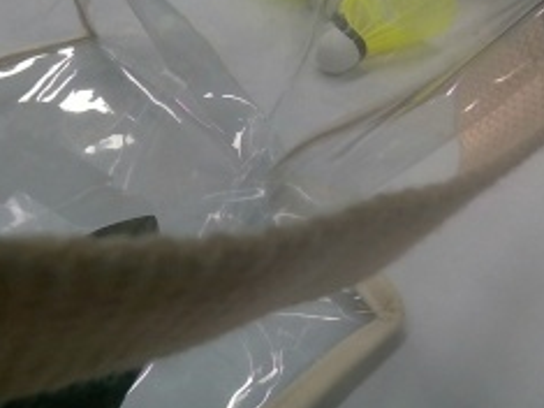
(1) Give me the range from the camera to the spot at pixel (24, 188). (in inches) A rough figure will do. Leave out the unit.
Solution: 9
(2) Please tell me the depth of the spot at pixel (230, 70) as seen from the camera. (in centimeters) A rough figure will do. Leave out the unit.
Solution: 29
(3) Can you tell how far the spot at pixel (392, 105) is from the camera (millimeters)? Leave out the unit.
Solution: 264
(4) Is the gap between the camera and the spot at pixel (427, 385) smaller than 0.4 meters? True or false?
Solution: True.
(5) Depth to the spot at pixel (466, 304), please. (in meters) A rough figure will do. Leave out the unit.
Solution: 0.18
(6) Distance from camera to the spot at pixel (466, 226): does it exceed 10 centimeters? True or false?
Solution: True.
